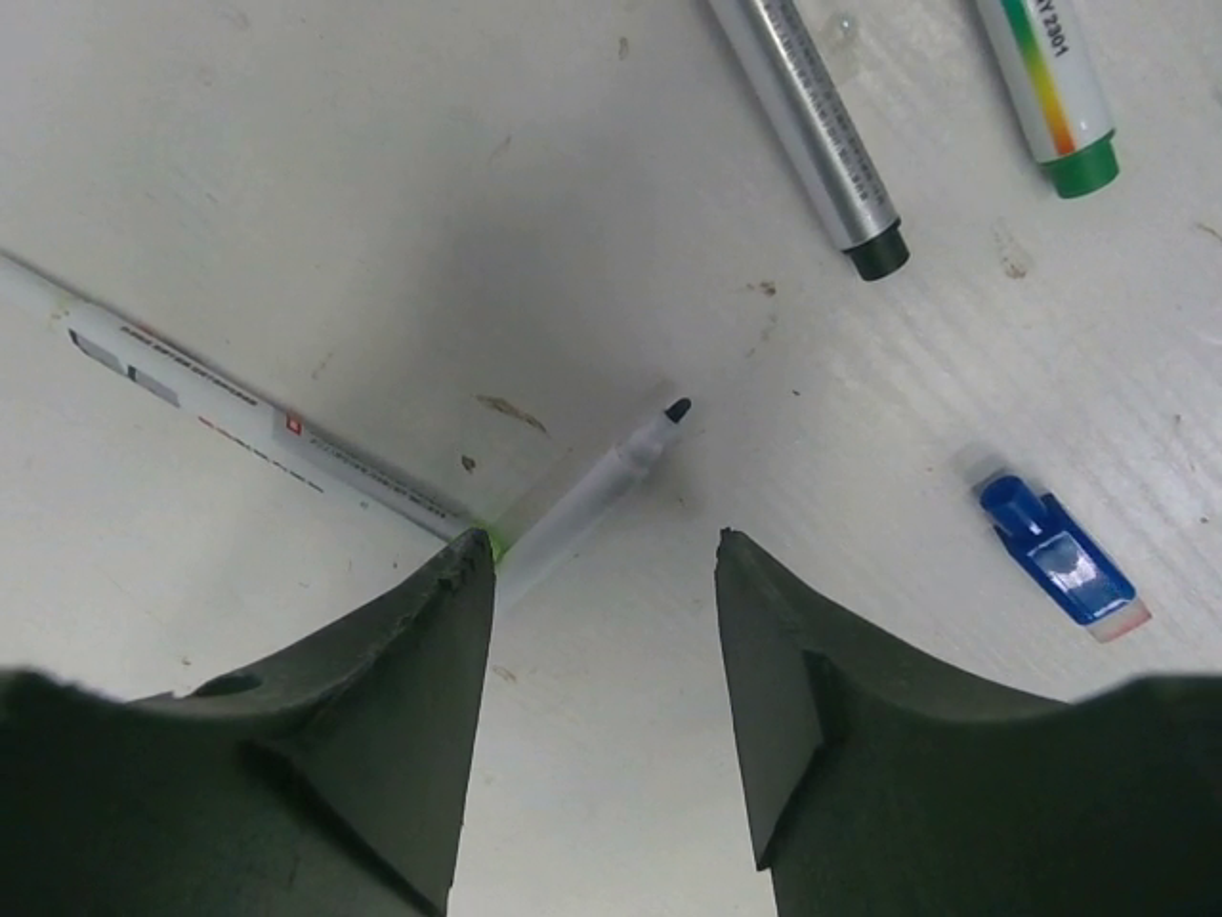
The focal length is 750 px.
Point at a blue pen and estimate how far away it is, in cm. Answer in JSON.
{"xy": [1041, 535], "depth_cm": 14.1}
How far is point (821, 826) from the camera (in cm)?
7.8
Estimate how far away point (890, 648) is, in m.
0.09
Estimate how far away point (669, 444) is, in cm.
15.3
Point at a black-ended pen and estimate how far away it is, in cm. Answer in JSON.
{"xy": [774, 48], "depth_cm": 11.1}
